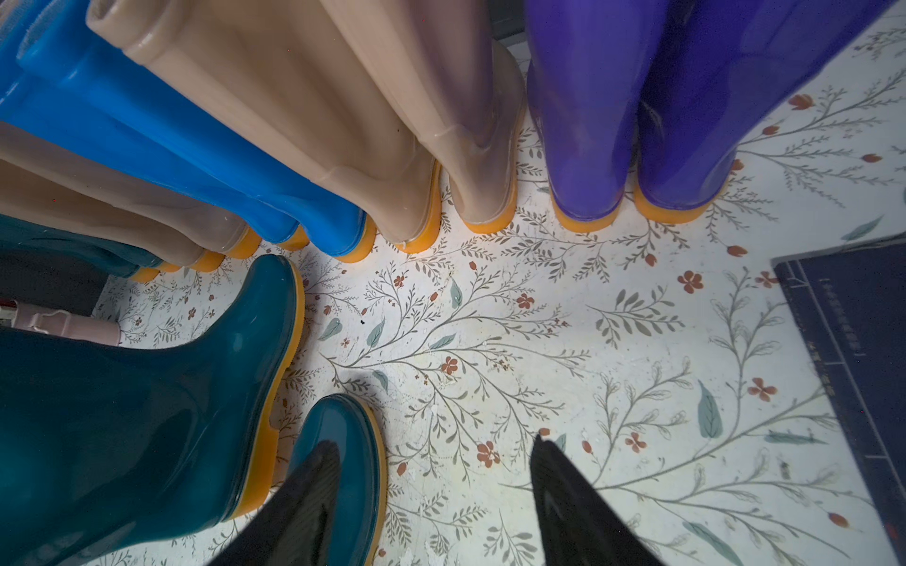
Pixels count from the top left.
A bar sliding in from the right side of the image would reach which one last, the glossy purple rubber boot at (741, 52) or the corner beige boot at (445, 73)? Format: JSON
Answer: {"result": "the corner beige boot"}
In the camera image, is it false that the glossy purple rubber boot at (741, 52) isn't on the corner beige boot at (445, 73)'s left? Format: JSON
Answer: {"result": "no"}
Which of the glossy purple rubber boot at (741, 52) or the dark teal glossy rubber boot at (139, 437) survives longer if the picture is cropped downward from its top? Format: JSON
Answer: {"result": "the dark teal glossy rubber boot"}
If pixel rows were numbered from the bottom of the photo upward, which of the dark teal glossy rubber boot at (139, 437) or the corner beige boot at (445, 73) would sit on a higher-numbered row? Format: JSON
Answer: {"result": "the corner beige boot"}
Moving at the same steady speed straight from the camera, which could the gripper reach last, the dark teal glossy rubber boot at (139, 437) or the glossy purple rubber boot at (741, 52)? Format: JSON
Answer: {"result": "the dark teal glossy rubber boot"}
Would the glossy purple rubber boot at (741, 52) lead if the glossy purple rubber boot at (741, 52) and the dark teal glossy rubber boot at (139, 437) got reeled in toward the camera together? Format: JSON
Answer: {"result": "yes"}
